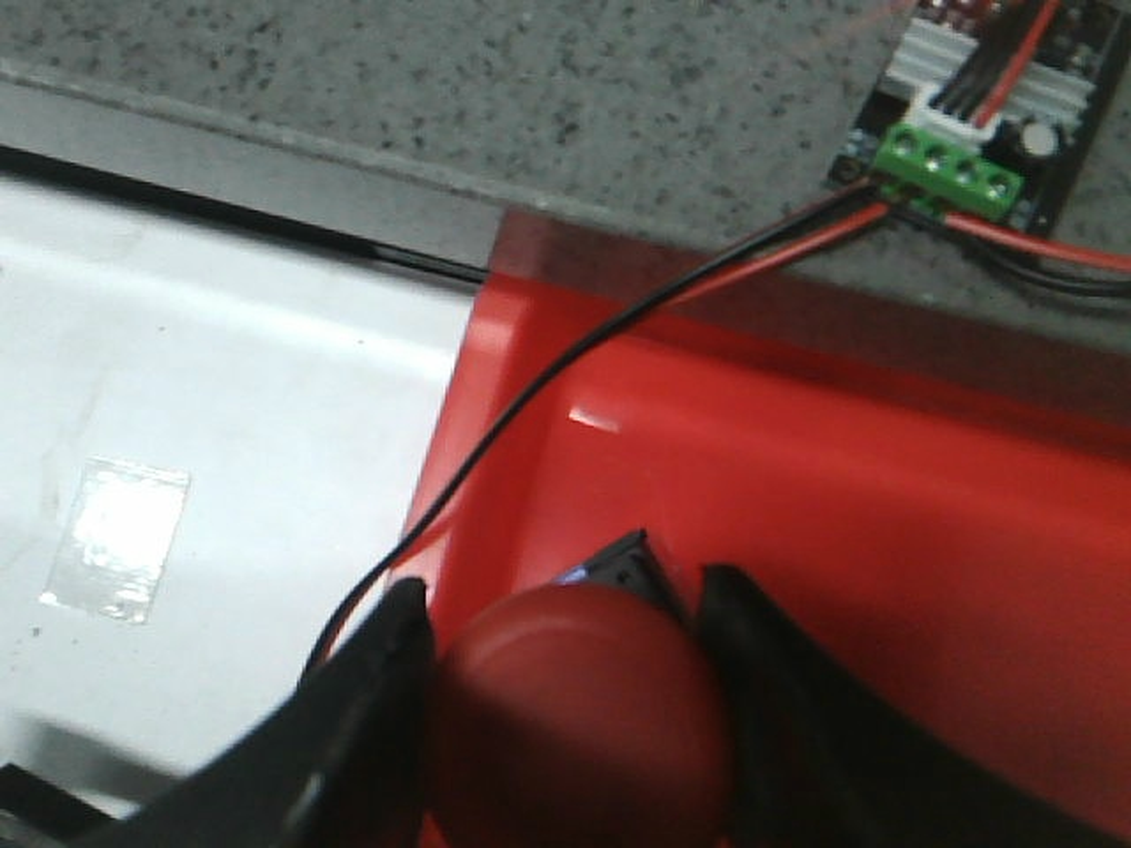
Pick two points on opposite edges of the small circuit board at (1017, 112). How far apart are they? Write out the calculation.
Physical size: about 3.4 cm
Endpoints: (892, 56), (1089, 145)
Size in the image = sqrt((1089 - 892)^2 + (145 - 56)^2) = 216 px
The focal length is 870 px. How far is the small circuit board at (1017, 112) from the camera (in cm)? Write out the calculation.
Depth = focal length * physical size / size in the image = 870 * 3.4 / 216 = 13.7 cm
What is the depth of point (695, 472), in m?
0.23
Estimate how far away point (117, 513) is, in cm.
23.8
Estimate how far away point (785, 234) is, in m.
0.14
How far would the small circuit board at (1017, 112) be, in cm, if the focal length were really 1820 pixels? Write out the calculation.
Depth = focal length * physical size / size in the image = 1820 * 3.4 / 216 = 28.6 cm
